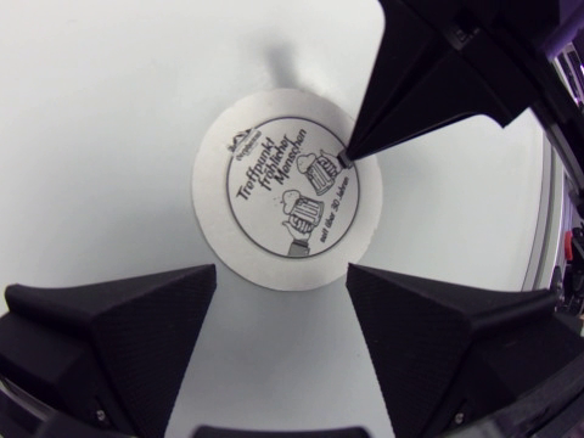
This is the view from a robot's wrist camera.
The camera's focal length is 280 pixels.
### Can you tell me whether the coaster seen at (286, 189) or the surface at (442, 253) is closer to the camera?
the coaster seen at (286, 189)

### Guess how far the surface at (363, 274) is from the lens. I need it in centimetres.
10.8 centimetres

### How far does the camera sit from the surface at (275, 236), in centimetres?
13.0 centimetres

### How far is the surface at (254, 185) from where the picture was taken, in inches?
5.0 inches

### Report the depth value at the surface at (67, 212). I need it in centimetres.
9.4 centimetres

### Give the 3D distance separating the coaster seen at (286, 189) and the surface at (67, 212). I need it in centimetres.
10.6 centimetres

